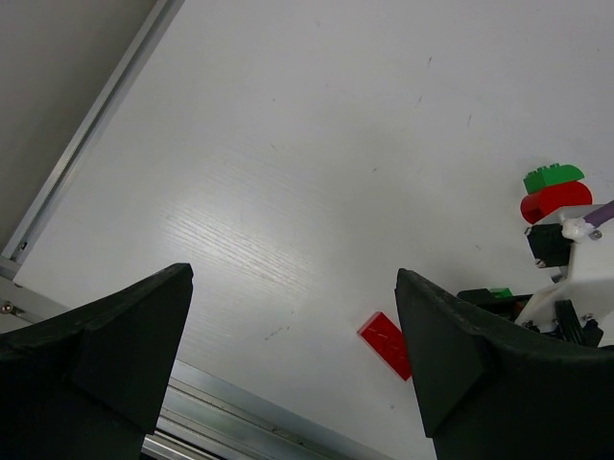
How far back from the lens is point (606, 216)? 197 mm
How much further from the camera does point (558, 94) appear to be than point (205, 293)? 75 mm
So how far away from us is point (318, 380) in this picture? 379 mm
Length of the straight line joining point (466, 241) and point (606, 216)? 222 mm
